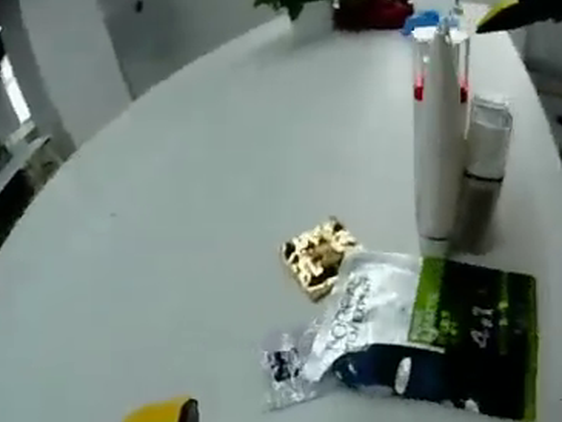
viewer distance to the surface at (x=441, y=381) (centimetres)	16.5
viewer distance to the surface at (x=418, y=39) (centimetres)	18.1
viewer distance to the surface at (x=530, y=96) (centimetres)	40.6
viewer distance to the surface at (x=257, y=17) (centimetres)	236.6
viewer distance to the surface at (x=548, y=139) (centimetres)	31.1
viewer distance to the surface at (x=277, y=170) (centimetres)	39.5
